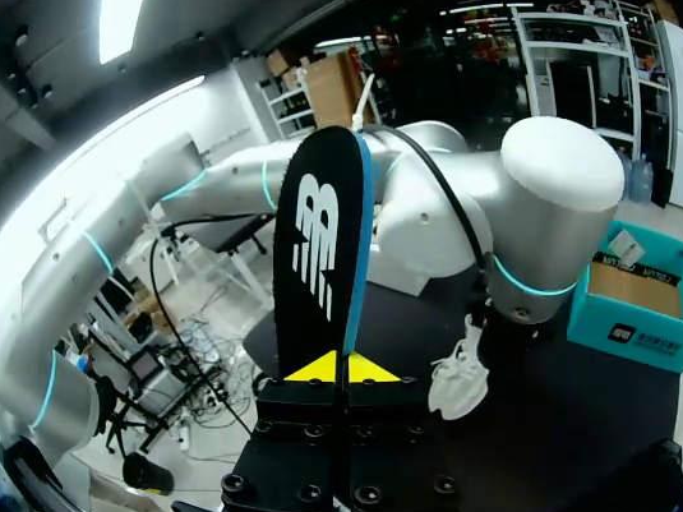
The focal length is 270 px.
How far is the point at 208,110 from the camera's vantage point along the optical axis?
3.97m

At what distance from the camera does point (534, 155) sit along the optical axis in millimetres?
124

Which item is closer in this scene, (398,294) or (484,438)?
(484,438)

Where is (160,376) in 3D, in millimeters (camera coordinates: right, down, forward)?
(-1247, 822, 1418)

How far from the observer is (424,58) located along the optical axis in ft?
10.47

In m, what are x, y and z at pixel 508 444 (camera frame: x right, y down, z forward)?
(0.299, 0.340, 0.326)

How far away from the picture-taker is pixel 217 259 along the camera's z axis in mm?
3126

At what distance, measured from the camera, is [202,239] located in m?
1.73

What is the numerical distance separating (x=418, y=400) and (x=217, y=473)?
173.7cm

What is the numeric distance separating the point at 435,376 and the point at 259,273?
234.8 centimetres

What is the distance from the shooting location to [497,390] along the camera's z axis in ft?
1.39

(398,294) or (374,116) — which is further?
(374,116)

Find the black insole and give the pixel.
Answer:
[317, 243]

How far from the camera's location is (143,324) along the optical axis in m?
1.86

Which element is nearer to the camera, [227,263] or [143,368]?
[143,368]

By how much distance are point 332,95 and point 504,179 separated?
3.68 meters

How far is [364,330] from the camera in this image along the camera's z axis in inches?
26.65

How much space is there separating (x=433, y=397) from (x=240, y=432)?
1.40m
